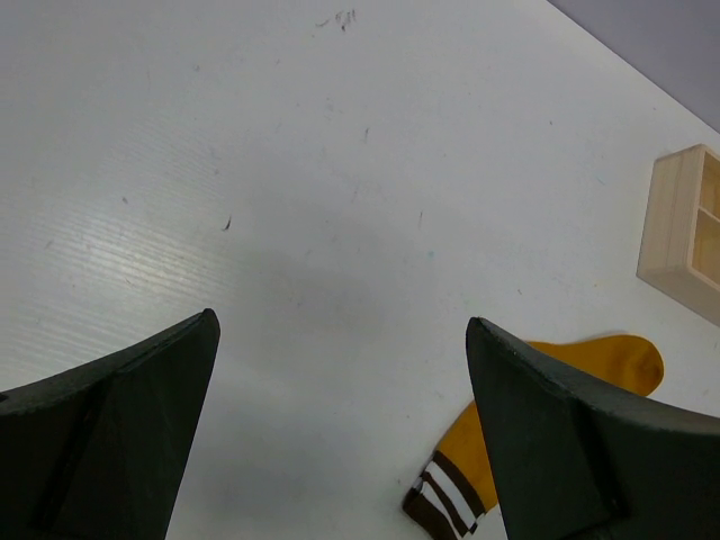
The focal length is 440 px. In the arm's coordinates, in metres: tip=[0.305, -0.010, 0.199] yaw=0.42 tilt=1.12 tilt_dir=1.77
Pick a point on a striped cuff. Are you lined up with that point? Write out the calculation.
Striped cuff: at (441, 503)
Where the gripper would land if lowered straight down: (243, 340)
Offset right in the image ≈ 0.169 m
Offset up in the image ≈ -0.128 m
Image right, in the arm's axes = (cos(yaw), sin(yaw)) = (cos(0.42), sin(0.42)) = (0.913, 0.408)
Image up, in the arm's axes = (-sin(yaw), cos(yaw)) = (-0.408, 0.913)
Move = offset right × image right + offset up × image up = 0.169 × (0.913, 0.408) + (-0.128) × (-0.408, 0.913) = (0.207, -0.048) m
New position = tip + move = (0.305, -0.010) + (0.207, -0.048) = (0.512, -0.058) m
Length of the move = √(0.207² + (-0.048)²) = 0.212 m
Lined up (within 0.02 m)? 0.212 ≥ 0.02, so no
